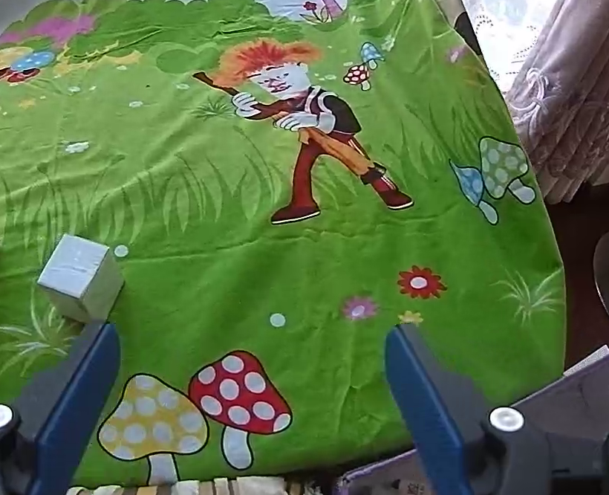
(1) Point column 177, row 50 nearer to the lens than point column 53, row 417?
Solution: no
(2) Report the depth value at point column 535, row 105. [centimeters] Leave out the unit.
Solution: 88.3
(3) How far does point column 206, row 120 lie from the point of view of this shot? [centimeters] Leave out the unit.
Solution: 39.8
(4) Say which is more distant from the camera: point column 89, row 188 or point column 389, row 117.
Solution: point column 389, row 117
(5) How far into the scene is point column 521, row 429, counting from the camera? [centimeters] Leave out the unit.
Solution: 7.6
